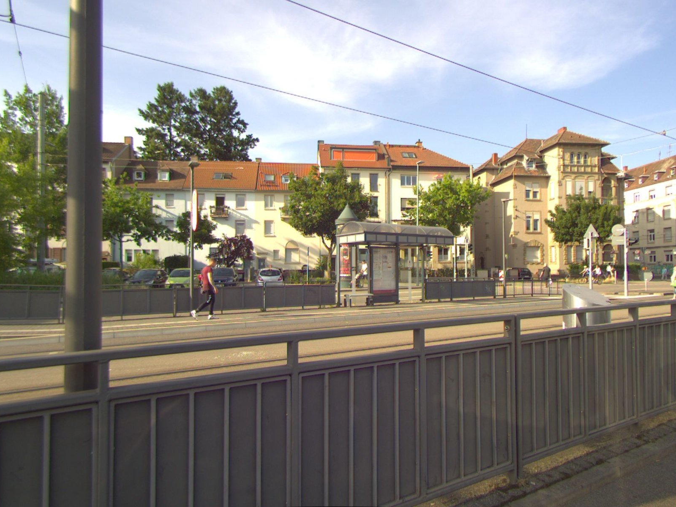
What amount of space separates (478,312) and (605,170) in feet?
159

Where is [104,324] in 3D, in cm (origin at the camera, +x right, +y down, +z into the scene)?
(-540, 158, 962)

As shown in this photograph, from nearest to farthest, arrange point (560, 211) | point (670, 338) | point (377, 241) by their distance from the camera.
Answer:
1. point (670, 338)
2. point (377, 241)
3. point (560, 211)

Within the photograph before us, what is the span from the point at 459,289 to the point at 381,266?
445 centimetres

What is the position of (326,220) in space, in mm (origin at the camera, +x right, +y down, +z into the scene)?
(-1002, -2858, 37832)

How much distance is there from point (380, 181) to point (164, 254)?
82.9 feet

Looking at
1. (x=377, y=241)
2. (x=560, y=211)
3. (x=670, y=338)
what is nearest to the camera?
(x=670, y=338)

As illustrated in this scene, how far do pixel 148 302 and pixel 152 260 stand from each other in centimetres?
3545

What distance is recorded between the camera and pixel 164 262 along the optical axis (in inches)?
1614

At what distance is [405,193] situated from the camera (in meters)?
50.0

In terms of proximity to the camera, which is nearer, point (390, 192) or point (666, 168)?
point (390, 192)

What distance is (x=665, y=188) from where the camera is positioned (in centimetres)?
6470

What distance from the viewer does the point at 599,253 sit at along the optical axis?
173 feet

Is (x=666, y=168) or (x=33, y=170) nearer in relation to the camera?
(x=33, y=170)

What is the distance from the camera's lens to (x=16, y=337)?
832 cm

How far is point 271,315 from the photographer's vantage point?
36.8 ft

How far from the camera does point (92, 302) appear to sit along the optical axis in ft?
37.8

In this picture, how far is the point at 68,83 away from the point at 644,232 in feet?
278

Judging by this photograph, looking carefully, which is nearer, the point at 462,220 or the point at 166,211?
the point at 462,220

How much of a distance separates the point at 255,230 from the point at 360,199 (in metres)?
15.3

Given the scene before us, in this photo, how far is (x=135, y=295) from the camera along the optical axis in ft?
39.7

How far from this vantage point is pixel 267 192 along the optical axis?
48457 millimetres

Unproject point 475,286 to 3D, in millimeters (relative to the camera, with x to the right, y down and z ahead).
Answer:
(6421, 1486, 19405)
